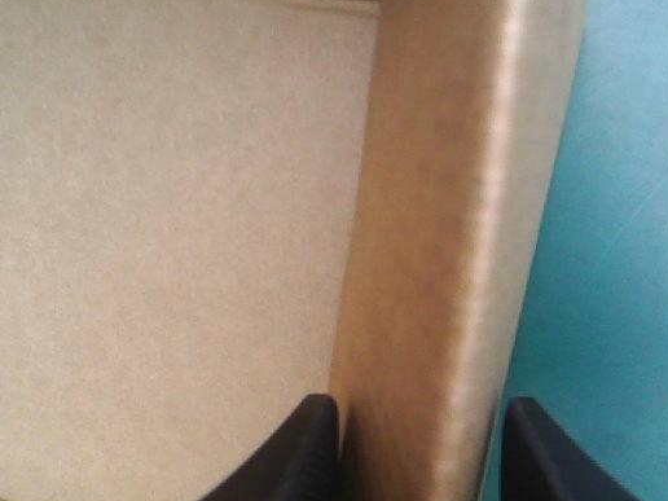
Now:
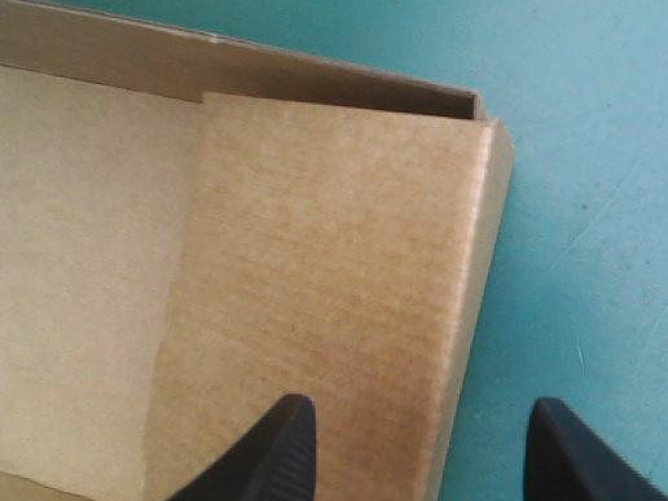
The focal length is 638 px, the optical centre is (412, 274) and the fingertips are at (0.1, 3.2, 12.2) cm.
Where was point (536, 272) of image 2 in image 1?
[624, 205]
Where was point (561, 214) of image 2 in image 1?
[664, 111]
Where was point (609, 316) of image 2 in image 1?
out of view
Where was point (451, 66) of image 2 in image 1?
out of view
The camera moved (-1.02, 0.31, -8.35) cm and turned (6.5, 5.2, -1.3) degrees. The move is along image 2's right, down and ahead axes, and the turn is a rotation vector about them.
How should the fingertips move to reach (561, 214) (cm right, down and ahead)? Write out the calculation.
In image 1: (664, 111)
Lens distortion: small
Corrected for the turn = (664, 111) rotated by (-6.5, -5.2, 1.3) degrees = (597, 195)
Disparity in x = 597 - 561 = 36 px
Pixels from centre = 597 - 412 = 185 px
Depth = (focal length × move right - pixels from centre × move ahead) / disparity = (638 × (-1.02) - 185 × (-8.35)) / 36 = (-650.76 - (-1544.75)) / 36 = 893.99 / 36 = 24.8 cm
Right of the camera = (x - centre x) × depth / focal length = (561 - 412) × 24.8 / 638 = 5.8 cm
Down from the camera = (y - centre y) × depth / focal length = (214 - 274) × 24.8 / 638 = -2.3 cm
From the fingertips = (right, down, depth) - fingertips = (5.8, -2.3, 24.8) - (0.1, 3.2, 12.2) = (5.7, -5.5, 12.6) cm
Would closing now pinch that exact spot? no
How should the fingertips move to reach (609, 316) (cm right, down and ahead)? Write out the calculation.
In image 1: out of view, so can't triangulate
Depth by eye ≈ 24.8 cm
Right of the camera = (x - centre x) × depth / focal length = (609 - 412) × 24.8 / 638 = 7.7 cm
Down from the camera = (y - centre y) × depth / focal length = (316 - 274) × 24.8 / 638 = 1.6 cm
From the fingertips = (right, down, depth) - fingertips = (7.7, 1.6, 24.8) - (0.1, 3.2, 12.2) = (7.6, -1.6, 12.6) cm
Would closing now pinch that exact spot? no
